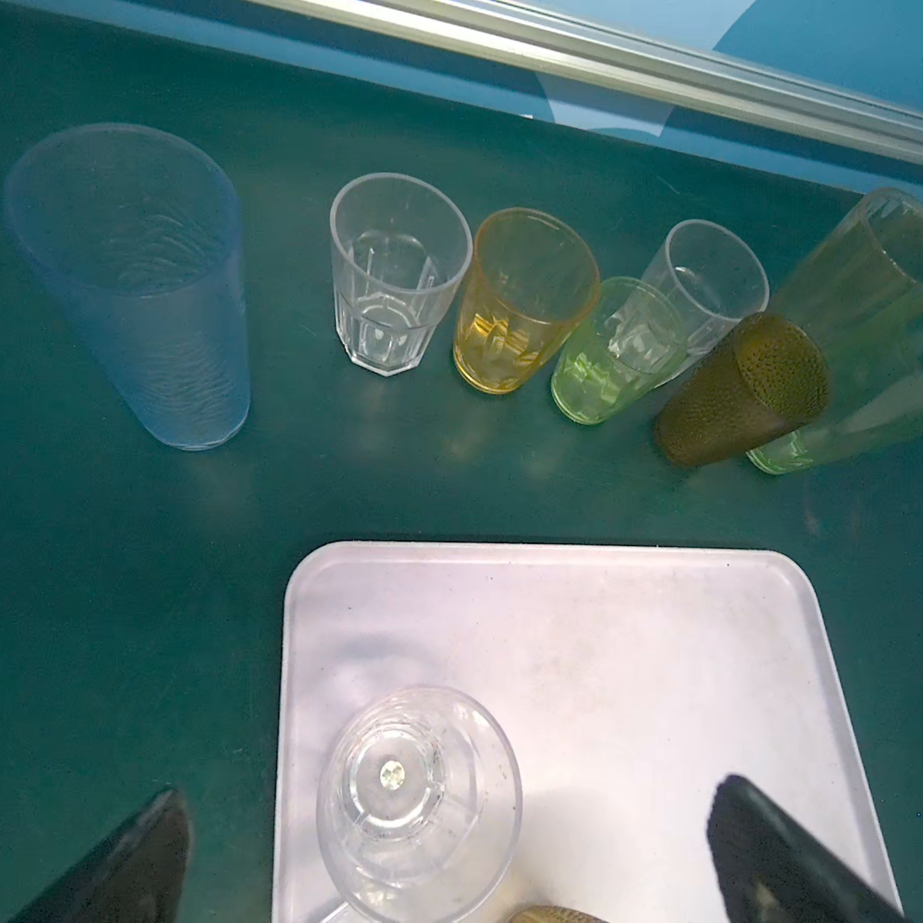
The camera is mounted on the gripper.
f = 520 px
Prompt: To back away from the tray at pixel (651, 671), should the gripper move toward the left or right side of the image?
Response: left

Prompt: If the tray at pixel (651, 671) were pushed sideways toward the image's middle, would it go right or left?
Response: left

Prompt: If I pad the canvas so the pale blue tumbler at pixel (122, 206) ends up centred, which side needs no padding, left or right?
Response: right

